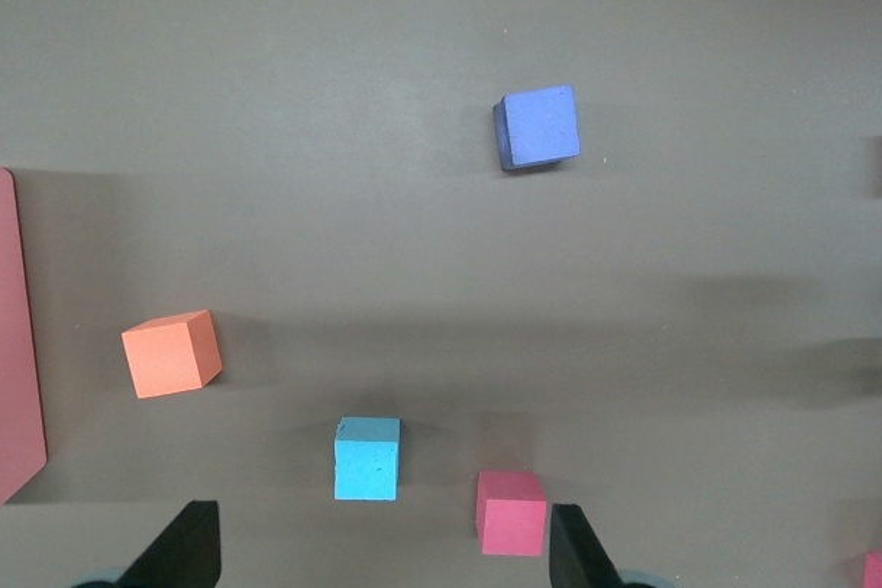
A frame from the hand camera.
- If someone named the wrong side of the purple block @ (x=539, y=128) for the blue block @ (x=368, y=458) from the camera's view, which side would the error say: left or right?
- right
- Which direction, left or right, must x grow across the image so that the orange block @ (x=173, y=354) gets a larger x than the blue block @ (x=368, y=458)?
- left
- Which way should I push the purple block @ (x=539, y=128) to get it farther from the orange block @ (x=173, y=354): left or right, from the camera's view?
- right
